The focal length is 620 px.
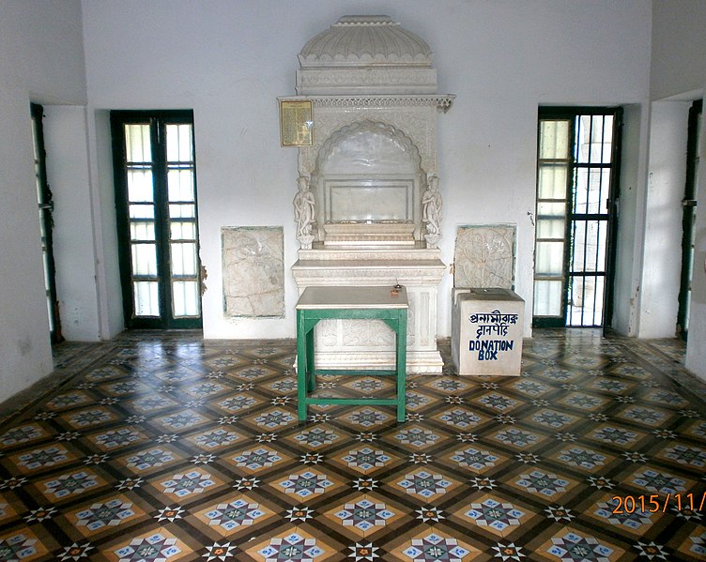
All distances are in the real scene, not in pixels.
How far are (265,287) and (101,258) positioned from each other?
189cm

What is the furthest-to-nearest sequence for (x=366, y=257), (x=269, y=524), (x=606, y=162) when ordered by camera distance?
1. (x=606, y=162)
2. (x=366, y=257)
3. (x=269, y=524)

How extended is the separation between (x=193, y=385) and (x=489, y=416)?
8.68ft

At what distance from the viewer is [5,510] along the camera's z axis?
3.60 meters

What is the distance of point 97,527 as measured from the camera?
11.3ft

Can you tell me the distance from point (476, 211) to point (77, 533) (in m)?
5.13

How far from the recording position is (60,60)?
20.7 feet

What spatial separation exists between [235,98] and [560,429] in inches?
188

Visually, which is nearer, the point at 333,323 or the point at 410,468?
the point at 410,468

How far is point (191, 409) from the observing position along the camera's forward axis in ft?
16.8

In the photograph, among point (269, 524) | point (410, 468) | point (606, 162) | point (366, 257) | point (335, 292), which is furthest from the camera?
point (606, 162)

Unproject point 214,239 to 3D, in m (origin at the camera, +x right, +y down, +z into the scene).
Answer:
(-1.58, -0.47, 7.13)

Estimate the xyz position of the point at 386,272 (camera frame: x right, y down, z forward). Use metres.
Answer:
(0.32, -0.08, 5.98)

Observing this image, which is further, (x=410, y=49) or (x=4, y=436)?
(x=410, y=49)

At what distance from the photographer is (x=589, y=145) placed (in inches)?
290

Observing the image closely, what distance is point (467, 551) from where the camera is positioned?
3.20 meters

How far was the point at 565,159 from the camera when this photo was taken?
7363 millimetres

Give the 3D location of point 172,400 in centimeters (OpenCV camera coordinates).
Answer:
(-154, 102, 533)

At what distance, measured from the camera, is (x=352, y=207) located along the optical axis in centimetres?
695

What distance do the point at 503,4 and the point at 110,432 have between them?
5.75 m

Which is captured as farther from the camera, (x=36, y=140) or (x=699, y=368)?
(x=36, y=140)

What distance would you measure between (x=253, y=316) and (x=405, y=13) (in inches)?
148

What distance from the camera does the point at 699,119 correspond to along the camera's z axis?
6684mm
